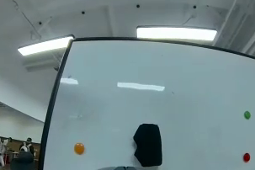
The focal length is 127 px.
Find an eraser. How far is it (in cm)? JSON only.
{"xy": [146, 145], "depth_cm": 31.8}
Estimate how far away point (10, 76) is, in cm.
297.0
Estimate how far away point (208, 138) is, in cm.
35.7
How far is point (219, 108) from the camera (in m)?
0.398
